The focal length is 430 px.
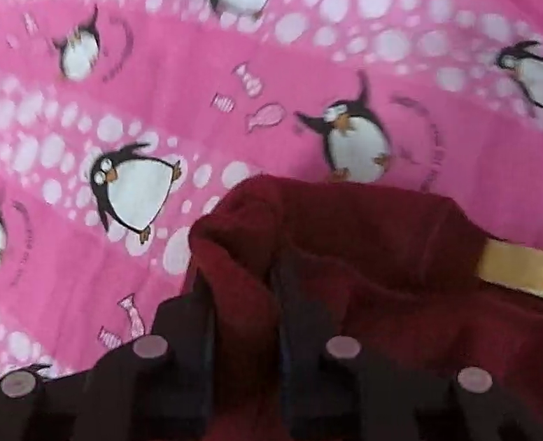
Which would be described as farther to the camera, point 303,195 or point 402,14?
point 402,14

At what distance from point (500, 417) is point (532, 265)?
0.440ft

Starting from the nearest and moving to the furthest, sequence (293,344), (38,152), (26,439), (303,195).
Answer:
(26,439)
(293,344)
(303,195)
(38,152)

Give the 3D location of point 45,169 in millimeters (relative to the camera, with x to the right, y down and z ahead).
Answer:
(-148, -30, 252)

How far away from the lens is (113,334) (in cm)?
22.3

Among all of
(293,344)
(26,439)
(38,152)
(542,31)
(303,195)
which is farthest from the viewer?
(38,152)

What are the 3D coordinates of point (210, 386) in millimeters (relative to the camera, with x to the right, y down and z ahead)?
(-11, 32, 78)

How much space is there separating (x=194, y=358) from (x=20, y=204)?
229mm

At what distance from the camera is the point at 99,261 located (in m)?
0.231

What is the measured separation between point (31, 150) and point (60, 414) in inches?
9.54

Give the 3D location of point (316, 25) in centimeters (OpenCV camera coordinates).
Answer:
(2.9, -11.8, 24.1)

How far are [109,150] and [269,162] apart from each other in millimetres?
99

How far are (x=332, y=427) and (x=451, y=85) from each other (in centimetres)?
20.0

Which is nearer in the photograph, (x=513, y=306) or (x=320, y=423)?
(x=320, y=423)

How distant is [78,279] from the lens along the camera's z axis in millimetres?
232

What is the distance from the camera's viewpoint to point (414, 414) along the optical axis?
0.070 m

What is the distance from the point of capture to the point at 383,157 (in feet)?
0.703

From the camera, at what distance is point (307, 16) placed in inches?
9.60

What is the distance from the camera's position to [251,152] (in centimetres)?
23.0

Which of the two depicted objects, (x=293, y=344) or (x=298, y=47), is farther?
(x=298, y=47)

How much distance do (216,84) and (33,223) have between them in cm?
14.8

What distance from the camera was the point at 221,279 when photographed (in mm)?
106

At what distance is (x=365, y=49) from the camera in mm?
230
